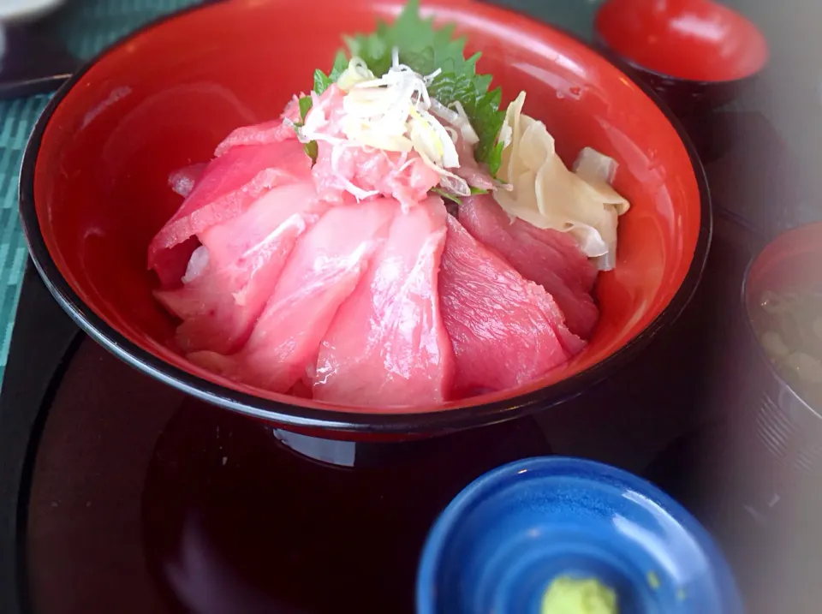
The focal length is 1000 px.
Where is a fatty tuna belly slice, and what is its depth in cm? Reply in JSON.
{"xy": [392, 323], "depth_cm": 27.5}
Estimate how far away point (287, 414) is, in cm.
22.9
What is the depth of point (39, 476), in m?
0.28
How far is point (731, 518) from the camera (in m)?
0.29
